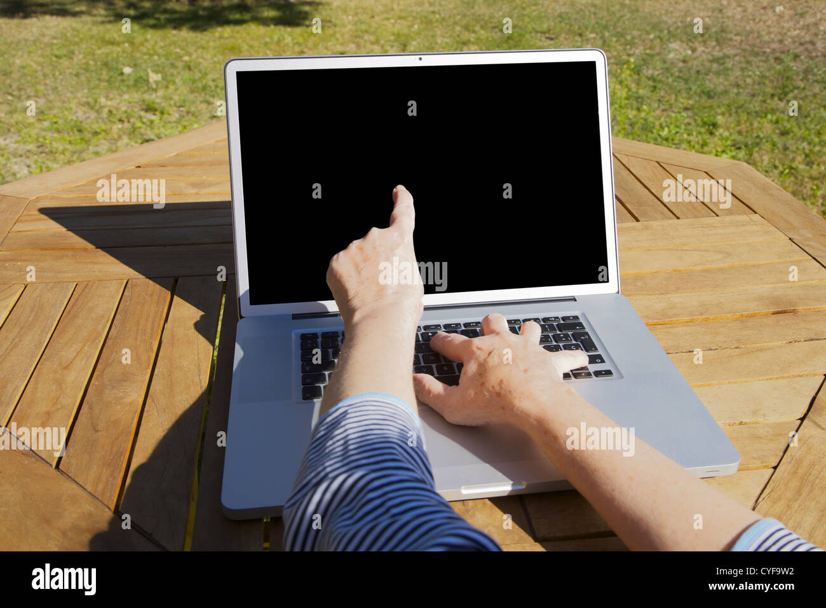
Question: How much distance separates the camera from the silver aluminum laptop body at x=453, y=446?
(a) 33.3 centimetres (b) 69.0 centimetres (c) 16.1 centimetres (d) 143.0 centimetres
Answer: b

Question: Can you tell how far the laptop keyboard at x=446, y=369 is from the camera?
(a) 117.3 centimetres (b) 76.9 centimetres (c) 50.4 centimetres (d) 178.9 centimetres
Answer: b

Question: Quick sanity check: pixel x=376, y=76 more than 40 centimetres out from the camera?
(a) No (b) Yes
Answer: b

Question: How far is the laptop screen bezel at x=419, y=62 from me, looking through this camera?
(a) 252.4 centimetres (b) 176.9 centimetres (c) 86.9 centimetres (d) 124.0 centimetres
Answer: c

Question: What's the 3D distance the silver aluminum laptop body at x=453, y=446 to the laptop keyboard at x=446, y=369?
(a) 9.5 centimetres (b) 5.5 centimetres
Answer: a

